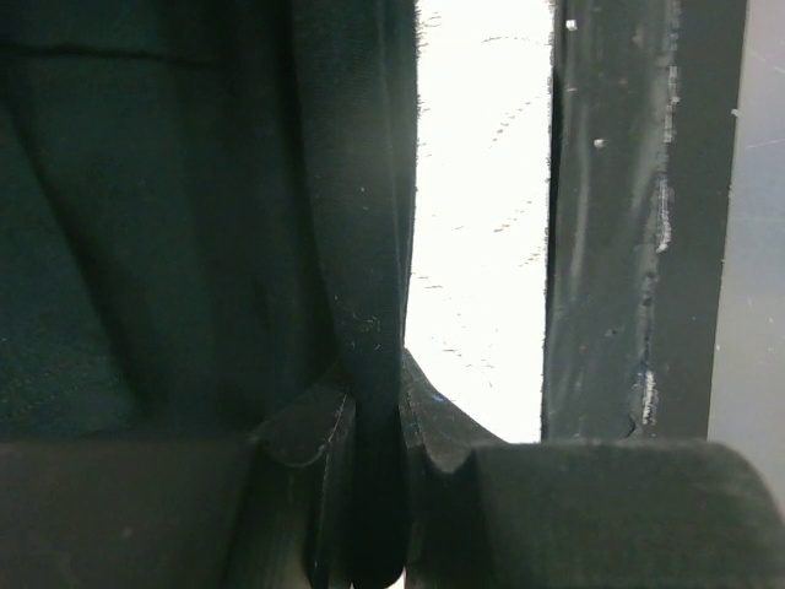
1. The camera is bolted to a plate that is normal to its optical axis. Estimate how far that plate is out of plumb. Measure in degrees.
Approx. 63 deg.
